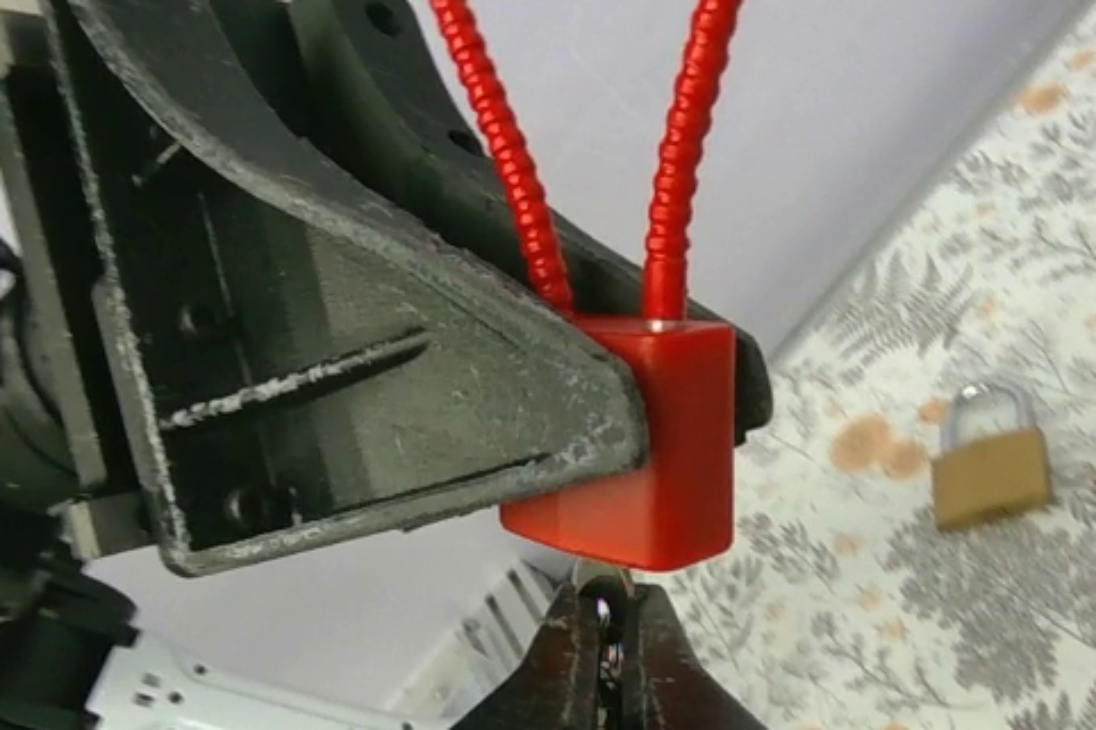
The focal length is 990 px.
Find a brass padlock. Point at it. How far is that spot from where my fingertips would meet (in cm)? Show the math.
Where the fingertips would meet: pixel (613, 607), depth ≈ 14.9 cm
Brass padlock: pixel (994, 469), depth ≈ 56.6 cm
Forward = object depth - fingertip depth = 56.6 - 14.9 = 41.7 cm
Right of the fingertips ≈ 21.8 cm
Down from the fingertips ≈ -2.8 cm
Distance = sqrt(forward^2 + right^2 + down^2) = sqrt(41.7^2 + 21.8^2 + (-2.8)^2) = 47.1 cm
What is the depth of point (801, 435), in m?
0.71
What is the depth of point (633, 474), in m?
0.12
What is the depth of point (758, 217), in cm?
80.6
